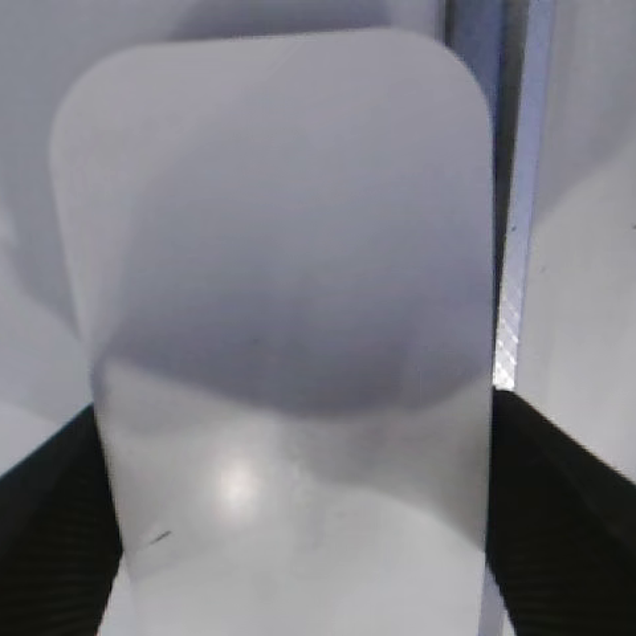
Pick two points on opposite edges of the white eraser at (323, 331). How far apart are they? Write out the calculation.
Real size: about 6.0 cm
Endpoints: (80, 331), (492, 331)
Size in the image = 492 - 80 = 412 px
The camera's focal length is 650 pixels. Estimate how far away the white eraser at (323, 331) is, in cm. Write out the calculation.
Distance from the camera = focal length * real size / size in the image = 650 * 6.0 / 412 = 9.5 cm
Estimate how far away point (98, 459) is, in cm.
9.7
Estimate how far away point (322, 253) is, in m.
0.092
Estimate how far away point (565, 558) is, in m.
0.085
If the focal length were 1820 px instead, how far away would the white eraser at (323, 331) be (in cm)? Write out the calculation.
Distance from the camera = focal length * real size / size in the image = 1820 * 6.0 / 412 = 26.5 cm
